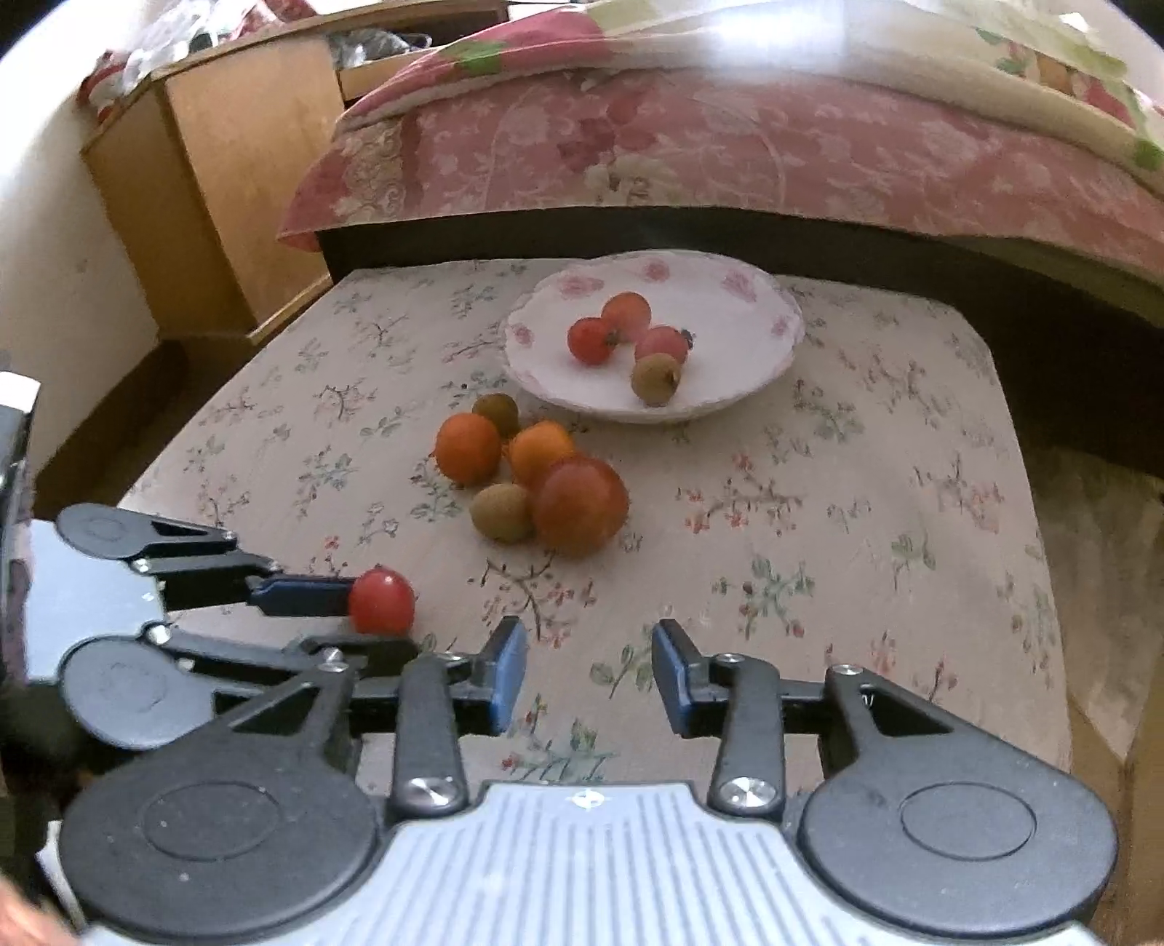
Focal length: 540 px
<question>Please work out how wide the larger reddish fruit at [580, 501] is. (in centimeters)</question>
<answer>About 3.9 cm.</answer>
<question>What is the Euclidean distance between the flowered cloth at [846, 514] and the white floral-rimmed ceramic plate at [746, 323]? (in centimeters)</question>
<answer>14.9 cm</answer>
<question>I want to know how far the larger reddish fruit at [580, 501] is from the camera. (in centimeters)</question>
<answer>It's roughly 22.3 cm from the lens.</answer>
